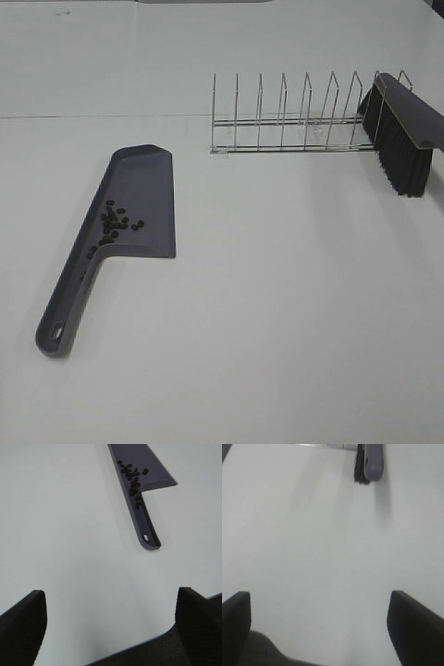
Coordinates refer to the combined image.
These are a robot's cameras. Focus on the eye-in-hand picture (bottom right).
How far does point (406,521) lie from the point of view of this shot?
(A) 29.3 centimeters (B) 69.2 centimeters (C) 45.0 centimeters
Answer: C
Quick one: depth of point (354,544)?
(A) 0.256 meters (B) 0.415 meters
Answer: B
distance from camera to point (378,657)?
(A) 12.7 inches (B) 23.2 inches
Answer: A
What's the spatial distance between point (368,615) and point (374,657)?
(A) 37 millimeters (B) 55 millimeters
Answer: B
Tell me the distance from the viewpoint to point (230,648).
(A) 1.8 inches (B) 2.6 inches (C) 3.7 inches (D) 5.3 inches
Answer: C
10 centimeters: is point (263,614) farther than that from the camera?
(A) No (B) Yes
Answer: B
